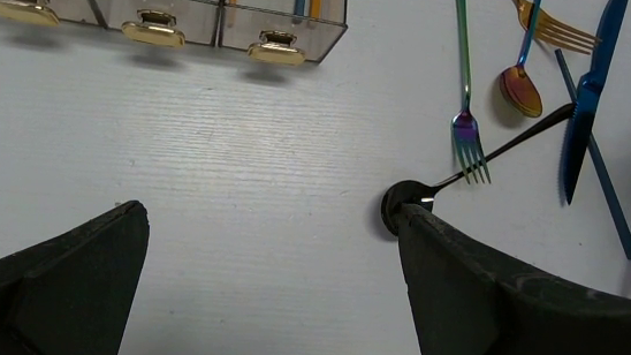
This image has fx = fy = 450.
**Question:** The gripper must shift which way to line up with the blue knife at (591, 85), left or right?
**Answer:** Right, as far as I can tell.

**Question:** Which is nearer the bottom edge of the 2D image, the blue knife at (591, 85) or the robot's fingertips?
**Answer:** The robot's fingertips are nearer the bottom of the 2D image than the blue knife at (591, 85).

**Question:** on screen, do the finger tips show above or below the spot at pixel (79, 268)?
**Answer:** The finger tips appear above the spot at pixel (79, 268) in the 2D image.

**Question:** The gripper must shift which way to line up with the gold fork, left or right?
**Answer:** Right, as far as I can tell.

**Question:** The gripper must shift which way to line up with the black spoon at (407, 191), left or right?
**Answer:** Right, as far as I can tell.

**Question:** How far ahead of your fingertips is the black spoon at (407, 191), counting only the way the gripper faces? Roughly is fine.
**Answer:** 11 cm.

